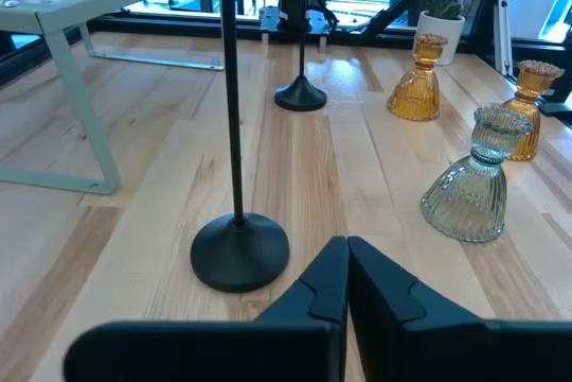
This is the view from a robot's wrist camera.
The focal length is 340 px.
If I'm looking through this camera, how far away is the black stem near (228, 17)? Answer in cm.
roughly 16.0 cm
wrist cam: the black stem near (228, 17) above or below the jaws' center line, how far
Answer in cm.
up by 7.9 cm
By how much, and which way, is the stand near (240, 243) off to the side of the gripper? Answer in cm.
left by 6.3 cm
Forward gap along the approach axis between gripper tips and the stand near (240, 243)? Answer in cm.
roughly 11.5 cm
Is the black stem near (228, 17) to your left, gripper-wise? Answer yes or no.
yes
